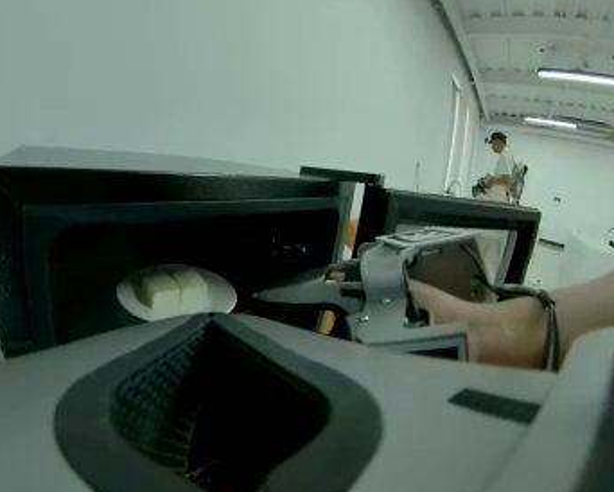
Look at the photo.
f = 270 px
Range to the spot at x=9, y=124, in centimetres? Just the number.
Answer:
26.4
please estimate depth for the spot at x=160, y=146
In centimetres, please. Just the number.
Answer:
54.4
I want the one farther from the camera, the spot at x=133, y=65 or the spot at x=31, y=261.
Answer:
spot at x=133, y=65
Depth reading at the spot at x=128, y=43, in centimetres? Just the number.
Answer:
38.6
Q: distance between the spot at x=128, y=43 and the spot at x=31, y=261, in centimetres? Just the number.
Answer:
57.8
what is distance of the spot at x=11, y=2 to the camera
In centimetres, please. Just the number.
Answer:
16.2
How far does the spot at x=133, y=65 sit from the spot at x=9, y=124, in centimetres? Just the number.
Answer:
29.9
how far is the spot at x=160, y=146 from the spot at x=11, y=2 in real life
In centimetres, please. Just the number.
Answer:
46.2
